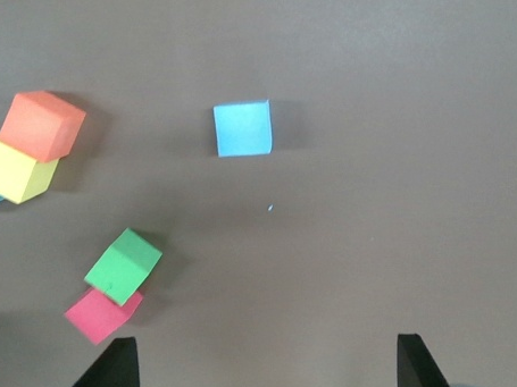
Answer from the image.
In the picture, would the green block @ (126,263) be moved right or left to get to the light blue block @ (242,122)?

Right

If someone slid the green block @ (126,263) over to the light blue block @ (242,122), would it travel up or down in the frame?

Up

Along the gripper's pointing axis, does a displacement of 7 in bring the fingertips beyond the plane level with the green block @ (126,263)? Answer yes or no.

No

